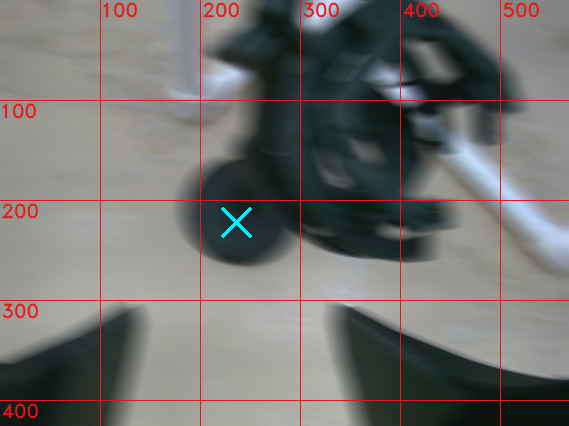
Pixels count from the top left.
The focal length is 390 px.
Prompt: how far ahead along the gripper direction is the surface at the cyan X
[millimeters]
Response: approximately 187 millimetres

